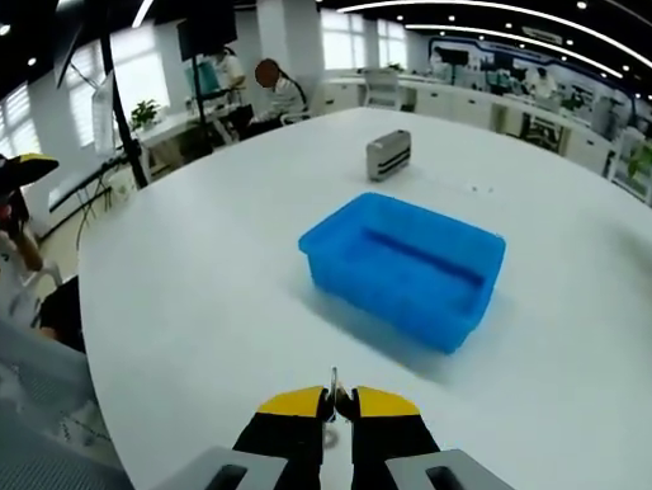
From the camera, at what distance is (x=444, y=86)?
2252 mm

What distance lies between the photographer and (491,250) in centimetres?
22.8

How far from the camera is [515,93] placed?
3485 mm

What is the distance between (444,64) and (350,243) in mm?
5559

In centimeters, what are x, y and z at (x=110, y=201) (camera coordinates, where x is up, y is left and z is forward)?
(11.7, 53.9, 50.7)

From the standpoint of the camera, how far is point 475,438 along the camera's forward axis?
0.131 meters

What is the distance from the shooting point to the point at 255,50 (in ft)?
11.542

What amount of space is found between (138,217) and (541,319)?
2.179 ft

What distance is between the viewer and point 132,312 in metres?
0.255

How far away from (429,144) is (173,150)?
278.8 cm

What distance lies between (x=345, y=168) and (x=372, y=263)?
27.8cm

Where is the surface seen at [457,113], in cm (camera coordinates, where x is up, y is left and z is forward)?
(125.9, -121.9, 209.5)

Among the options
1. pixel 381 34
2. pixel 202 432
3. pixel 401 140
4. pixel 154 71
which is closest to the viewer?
pixel 202 432

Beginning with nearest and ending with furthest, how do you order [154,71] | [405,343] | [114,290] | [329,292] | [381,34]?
[405,343] → [329,292] → [114,290] → [154,71] → [381,34]

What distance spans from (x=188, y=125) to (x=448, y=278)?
2.099 metres

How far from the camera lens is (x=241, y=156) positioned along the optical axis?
64.3 centimetres

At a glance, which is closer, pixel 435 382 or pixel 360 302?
pixel 435 382

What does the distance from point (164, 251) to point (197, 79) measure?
5.280ft

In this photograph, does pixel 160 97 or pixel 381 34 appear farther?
pixel 381 34

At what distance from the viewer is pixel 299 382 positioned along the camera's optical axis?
187 mm

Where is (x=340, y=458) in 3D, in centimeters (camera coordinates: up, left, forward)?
(-14.2, -0.8, 13.7)

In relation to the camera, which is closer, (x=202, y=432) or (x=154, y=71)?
(x=202, y=432)

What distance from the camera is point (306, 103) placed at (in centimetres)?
211.6
